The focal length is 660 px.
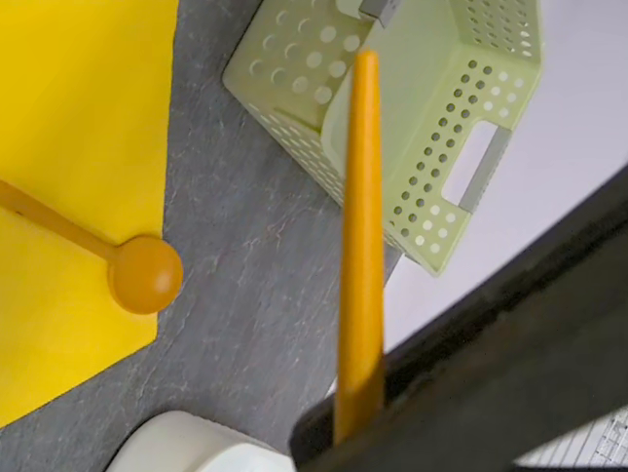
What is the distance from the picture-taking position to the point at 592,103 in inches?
28.98

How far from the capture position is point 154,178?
0.36m

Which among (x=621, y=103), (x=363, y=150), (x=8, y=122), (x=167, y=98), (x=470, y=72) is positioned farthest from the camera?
(x=621, y=103)

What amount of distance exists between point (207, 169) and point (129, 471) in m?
0.19

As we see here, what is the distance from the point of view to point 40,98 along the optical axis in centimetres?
28.9

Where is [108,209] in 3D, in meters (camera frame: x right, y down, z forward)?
(-0.104, -0.012, 0.344)

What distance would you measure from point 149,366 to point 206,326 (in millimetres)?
52

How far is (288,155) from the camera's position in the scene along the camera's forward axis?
463 mm

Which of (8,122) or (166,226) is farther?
(166,226)

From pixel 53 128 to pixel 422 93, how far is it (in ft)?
1.23

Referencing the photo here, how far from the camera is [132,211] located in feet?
1.18

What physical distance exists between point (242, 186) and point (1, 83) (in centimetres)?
18.4

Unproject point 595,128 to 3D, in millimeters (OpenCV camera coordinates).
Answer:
(319, -113, 726)

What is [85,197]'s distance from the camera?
0.33 meters

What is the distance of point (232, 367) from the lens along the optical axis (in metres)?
0.52

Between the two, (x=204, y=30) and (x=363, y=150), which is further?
(x=204, y=30)

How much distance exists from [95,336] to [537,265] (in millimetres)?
344

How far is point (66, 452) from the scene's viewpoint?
398mm

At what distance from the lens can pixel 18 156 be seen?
291mm

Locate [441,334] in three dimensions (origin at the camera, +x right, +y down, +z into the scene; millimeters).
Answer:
(16, 11, 78)

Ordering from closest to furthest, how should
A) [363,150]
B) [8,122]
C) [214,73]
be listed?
1. [363,150]
2. [8,122]
3. [214,73]

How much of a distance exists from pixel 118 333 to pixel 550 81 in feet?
1.91
